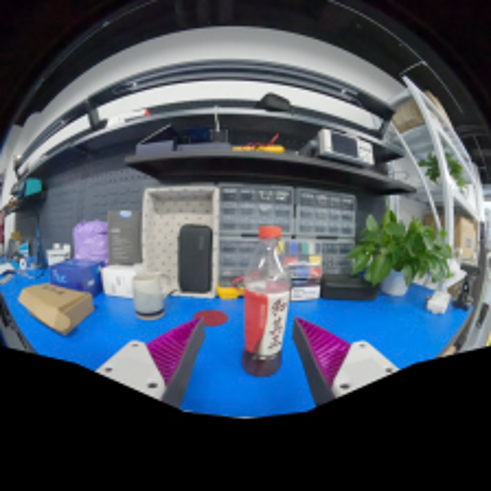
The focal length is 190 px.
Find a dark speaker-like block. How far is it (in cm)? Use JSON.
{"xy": [196, 257], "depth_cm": 57.8}
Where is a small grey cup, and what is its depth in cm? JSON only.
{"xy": [150, 294], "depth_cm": 39.0}
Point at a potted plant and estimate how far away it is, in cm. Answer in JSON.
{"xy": [402, 248], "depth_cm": 48.8}
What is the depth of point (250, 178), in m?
0.81
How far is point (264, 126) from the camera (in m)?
0.68
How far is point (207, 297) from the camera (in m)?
0.59
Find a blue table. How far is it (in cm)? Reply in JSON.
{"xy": [373, 325], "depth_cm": 37.8}
